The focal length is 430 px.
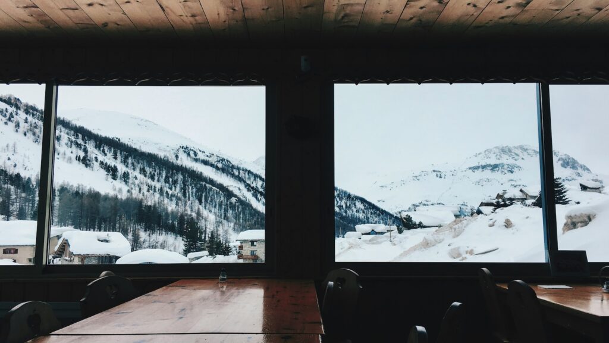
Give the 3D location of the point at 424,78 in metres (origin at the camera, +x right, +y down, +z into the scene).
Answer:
(1.04, -0.80, 3.67)

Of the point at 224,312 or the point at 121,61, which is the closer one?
the point at 224,312

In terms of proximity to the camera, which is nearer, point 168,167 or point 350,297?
point 350,297

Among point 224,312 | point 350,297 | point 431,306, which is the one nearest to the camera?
point 224,312

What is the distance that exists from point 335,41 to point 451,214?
1809mm

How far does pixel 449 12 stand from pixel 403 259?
2.01 meters

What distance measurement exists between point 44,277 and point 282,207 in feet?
6.76

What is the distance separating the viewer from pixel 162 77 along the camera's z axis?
3686 millimetres

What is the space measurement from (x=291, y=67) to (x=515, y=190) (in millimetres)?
2259

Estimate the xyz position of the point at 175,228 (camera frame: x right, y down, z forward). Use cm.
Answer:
(-112, 49, 370)

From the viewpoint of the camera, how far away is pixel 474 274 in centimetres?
361

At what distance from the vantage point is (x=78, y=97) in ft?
12.5

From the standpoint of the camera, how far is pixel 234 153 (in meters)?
3.82

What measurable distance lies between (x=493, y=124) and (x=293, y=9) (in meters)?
2.08

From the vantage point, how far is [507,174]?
379 centimetres

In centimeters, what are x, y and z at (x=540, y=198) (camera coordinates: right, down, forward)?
(208, 24, 375)

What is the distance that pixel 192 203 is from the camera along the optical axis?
3.74m

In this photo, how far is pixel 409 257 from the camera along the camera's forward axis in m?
3.67

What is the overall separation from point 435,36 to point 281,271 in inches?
91.7

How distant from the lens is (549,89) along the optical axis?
3.82 meters

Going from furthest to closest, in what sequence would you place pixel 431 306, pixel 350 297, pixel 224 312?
1. pixel 431 306
2. pixel 350 297
3. pixel 224 312

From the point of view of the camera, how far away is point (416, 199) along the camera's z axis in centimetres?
380

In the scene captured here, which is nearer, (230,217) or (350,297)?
(350,297)
